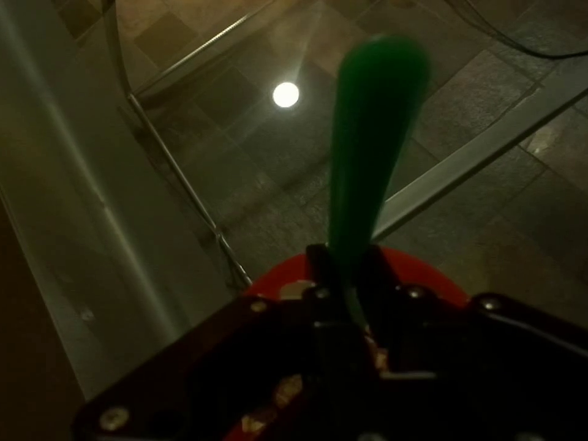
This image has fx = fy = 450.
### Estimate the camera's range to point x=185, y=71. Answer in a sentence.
I'd estimate 128.4 cm.

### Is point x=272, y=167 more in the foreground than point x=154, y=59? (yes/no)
Yes.

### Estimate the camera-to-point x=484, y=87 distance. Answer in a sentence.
It's about 114.0 cm away.

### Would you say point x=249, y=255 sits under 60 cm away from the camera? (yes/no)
No.

